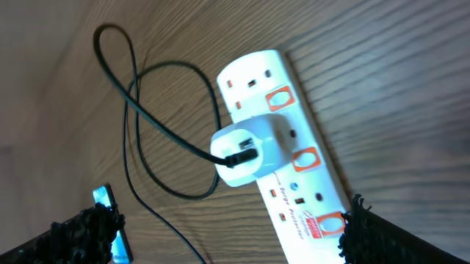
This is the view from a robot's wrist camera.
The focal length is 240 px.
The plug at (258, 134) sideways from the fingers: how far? 19 millimetres to the right
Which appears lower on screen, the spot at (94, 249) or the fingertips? the spot at (94, 249)
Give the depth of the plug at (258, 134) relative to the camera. around 177 millimetres
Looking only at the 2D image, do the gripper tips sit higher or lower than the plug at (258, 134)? lower
